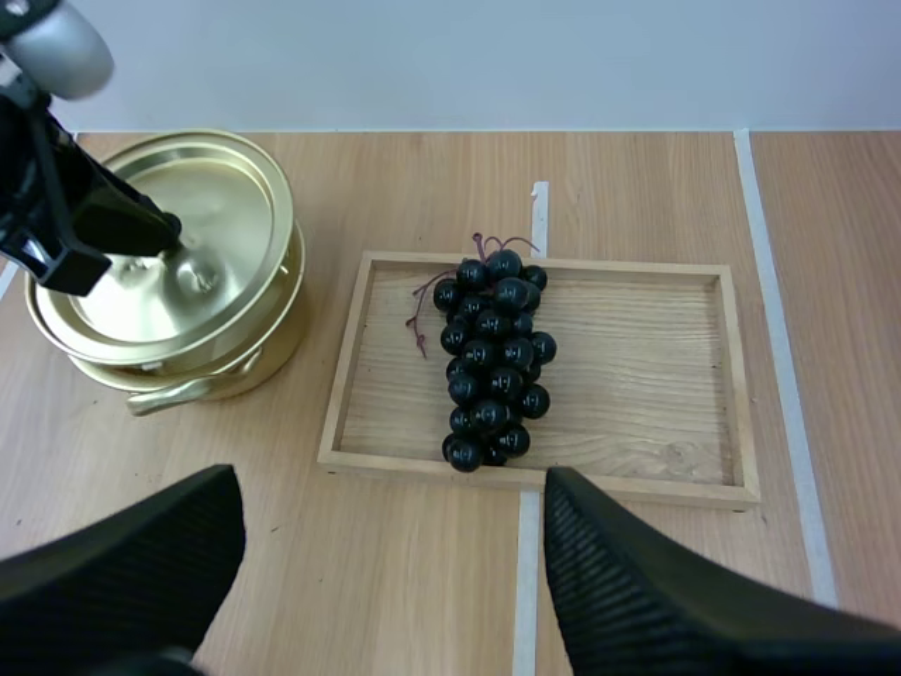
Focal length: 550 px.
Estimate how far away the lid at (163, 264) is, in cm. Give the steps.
True size ≈ 16.4 cm
Edges: (109, 364), (234, 137)
Size in pixels = √((234 − 109)² + (364 − 137)²) = 259 px
Depth = focal length × true size ÷ size in pixels = 550 × 16.4 ÷ 259 = 34.8 cm
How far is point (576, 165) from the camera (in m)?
0.454
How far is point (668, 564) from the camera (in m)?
0.073
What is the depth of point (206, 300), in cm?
32.0
